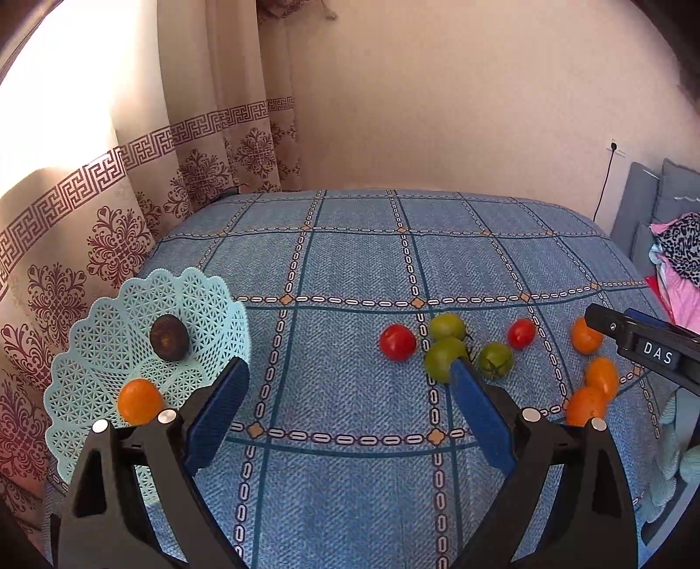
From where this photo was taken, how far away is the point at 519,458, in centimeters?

Close to 5.1 cm.

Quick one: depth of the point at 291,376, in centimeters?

Close to 20.2 cm.

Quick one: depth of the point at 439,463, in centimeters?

Depth: 14.7 cm.

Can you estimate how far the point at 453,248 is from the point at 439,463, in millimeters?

roughly 250 mm

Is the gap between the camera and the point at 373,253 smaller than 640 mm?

Yes

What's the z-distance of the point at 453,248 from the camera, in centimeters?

Around 31.9 cm.

